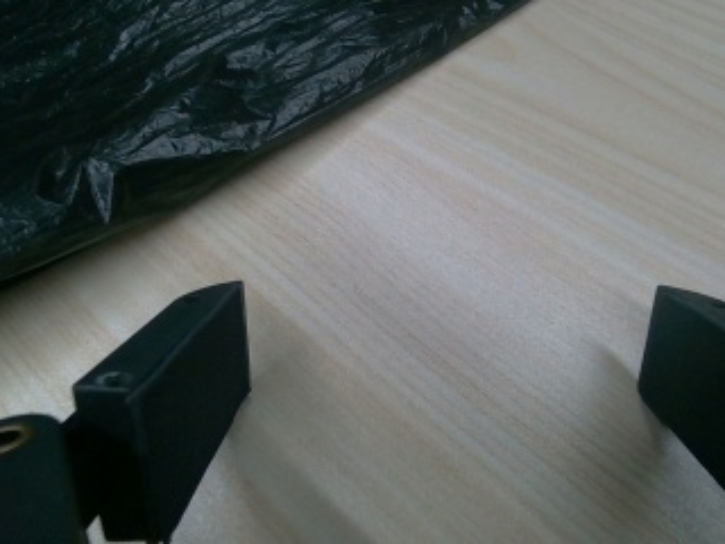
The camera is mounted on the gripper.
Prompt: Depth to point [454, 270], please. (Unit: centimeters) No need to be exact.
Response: 14

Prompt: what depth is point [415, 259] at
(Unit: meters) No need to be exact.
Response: 0.14

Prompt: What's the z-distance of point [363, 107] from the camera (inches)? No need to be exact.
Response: 6

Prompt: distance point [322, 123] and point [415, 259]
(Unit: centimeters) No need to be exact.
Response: 6

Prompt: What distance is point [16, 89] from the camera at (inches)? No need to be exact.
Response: 7

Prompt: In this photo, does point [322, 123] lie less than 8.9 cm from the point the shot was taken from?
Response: No.

